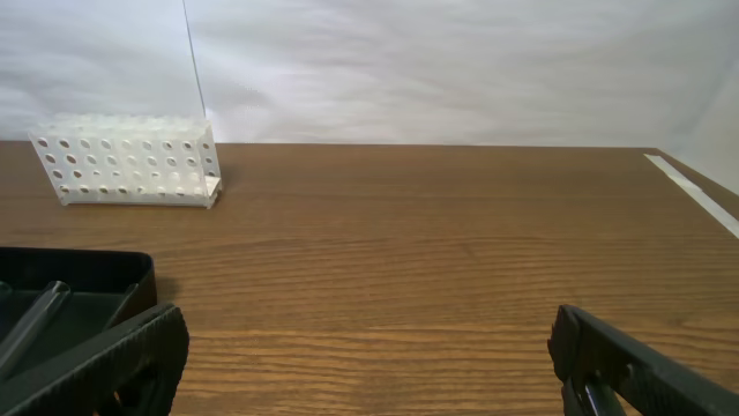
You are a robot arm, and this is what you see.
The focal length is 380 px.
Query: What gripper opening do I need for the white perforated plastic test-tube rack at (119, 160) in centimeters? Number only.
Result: 10
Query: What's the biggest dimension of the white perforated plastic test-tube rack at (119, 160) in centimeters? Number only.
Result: 19
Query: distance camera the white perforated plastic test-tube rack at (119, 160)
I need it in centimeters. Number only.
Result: 43
